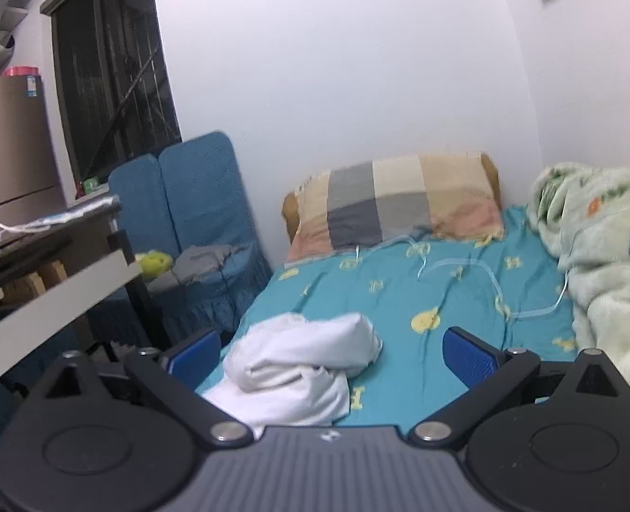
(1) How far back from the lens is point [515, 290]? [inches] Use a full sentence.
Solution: The range from the camera to point [515, 290] is 25.5 inches.
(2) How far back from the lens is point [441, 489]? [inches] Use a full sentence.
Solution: The range from the camera to point [441, 489] is 1.6 inches.
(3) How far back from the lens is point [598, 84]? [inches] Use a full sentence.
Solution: The range from the camera to point [598, 84] is 26.5 inches.
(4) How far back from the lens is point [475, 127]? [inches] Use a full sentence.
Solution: The range from the camera to point [475, 127] is 48.6 inches.
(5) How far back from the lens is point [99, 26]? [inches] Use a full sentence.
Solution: The range from the camera to point [99, 26] is 55.9 inches.
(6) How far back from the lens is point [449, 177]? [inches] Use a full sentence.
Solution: The range from the camera to point [449, 177] is 44.0 inches.
